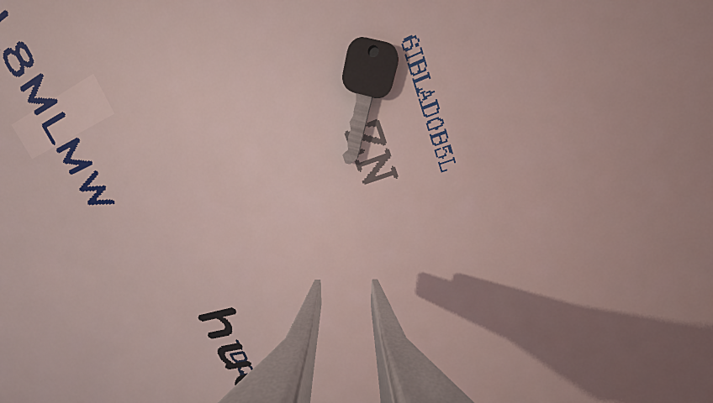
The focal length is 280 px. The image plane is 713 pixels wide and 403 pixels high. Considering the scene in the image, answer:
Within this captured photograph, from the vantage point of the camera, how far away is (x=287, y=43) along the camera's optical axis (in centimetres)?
11.2

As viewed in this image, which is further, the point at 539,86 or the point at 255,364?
the point at 255,364

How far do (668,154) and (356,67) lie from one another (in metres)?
0.11

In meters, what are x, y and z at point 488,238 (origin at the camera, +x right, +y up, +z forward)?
(0.055, -0.015, 0.117)

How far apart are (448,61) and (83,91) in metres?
0.17

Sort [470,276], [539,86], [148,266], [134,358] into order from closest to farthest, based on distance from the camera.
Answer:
[539,86] < [470,276] < [148,266] < [134,358]

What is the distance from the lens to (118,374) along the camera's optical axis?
192 millimetres

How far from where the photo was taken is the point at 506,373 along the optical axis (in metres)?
0.13

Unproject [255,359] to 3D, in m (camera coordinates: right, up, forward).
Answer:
(-0.058, -0.091, 0.163)

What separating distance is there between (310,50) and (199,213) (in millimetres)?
95

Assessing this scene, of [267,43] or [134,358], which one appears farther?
[134,358]

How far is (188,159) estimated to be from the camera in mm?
135

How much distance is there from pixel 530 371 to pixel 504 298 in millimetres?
40

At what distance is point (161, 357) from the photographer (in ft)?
0.59

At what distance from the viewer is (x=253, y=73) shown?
0.12 meters

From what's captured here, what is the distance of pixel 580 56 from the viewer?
9.5 cm

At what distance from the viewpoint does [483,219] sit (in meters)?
0.12
